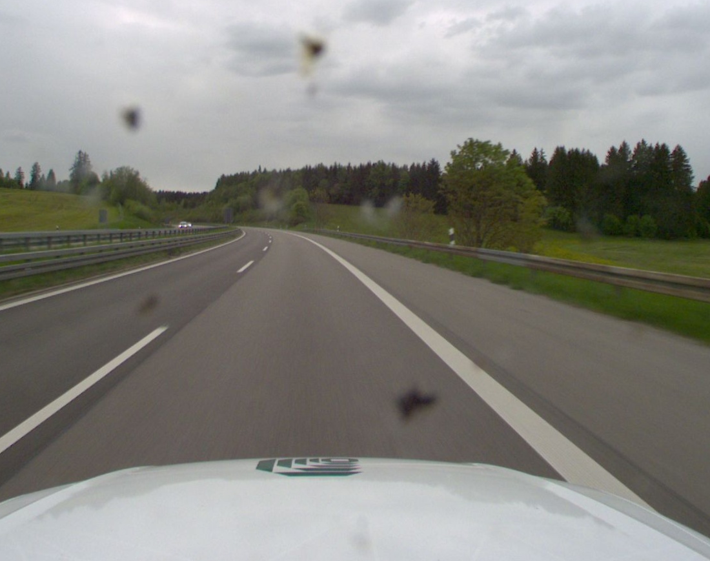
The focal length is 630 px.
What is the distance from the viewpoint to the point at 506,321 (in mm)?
9675

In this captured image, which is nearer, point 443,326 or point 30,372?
point 30,372

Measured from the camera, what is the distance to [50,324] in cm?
961

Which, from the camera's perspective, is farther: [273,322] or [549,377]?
[273,322]

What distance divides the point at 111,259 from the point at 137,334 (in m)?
14.4

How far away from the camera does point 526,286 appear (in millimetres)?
14280

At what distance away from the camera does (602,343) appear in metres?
8.05

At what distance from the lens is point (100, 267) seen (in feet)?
64.7

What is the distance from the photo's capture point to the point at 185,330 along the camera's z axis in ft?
29.4

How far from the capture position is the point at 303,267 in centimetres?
2151

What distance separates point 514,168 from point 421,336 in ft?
114

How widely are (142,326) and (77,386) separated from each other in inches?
141

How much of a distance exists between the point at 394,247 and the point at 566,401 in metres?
29.3

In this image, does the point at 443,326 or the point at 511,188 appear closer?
the point at 443,326

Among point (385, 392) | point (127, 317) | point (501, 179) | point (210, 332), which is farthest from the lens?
point (501, 179)

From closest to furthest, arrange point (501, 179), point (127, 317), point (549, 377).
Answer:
point (549, 377), point (127, 317), point (501, 179)

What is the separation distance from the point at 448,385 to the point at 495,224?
121 feet

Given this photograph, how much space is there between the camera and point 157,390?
5740 mm

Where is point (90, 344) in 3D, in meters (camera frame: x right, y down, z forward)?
(-3.46, 0.81, 7.94)

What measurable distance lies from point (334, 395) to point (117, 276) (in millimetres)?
15121

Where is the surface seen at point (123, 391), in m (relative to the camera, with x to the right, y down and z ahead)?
(-2.14, 1.00, 5.70)

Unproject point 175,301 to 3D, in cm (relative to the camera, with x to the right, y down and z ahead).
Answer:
(-365, 40, 1247)

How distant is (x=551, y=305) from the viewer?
11.4 metres
